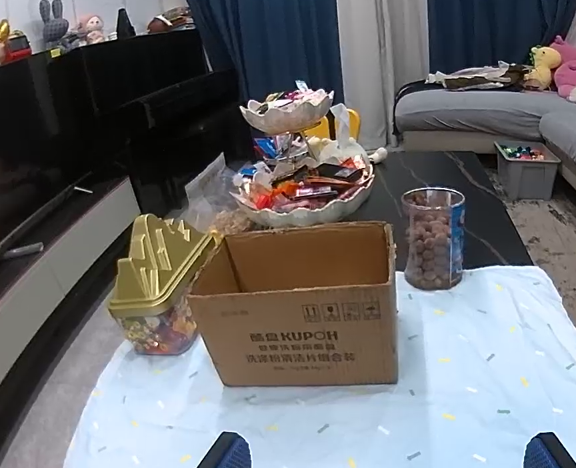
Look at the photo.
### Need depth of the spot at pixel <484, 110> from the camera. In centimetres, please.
185.2 cm

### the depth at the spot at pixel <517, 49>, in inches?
91.7 in

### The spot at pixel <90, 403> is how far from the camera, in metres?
0.551 m

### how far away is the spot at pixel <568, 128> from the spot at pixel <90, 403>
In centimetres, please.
184.8 cm

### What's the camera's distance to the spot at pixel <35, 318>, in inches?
50.6 in

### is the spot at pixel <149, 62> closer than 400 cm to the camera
yes

